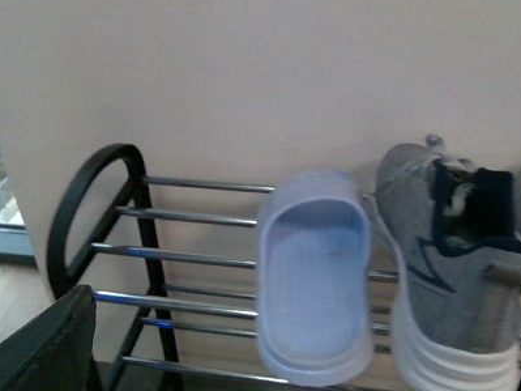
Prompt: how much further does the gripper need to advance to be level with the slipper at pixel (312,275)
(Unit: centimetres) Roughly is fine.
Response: The axial distance from the jaws to the slipper at pixel (312,275) is 26 centimeters.

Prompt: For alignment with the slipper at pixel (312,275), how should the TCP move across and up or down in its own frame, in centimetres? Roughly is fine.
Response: To center the slipper at pixel (312,275) on the tool axis, the gripper moves 3 centimeters right and 21 centimeters down.

